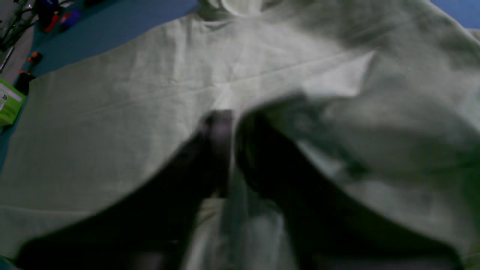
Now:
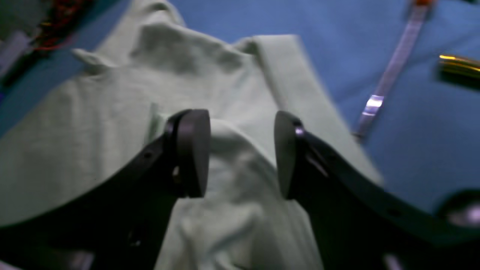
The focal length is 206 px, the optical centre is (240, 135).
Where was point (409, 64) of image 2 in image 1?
out of view
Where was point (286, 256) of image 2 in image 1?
out of view
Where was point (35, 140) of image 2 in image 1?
[125, 79]
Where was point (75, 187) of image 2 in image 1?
[166, 151]
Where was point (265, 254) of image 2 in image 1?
out of view
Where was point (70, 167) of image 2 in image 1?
[163, 124]
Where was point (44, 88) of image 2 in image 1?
[142, 25]
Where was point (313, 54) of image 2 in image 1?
out of view
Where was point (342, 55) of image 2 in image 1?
out of view
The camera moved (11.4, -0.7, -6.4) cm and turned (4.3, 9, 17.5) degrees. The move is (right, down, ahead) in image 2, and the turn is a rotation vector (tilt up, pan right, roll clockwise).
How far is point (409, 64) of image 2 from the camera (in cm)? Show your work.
Match in image 1: out of view, so can't triangulate
Depth by eye ≈ 16.7 cm
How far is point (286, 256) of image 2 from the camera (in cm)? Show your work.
Match in image 1: out of view, so can't triangulate
Depth by eye ≈ 14.9 cm
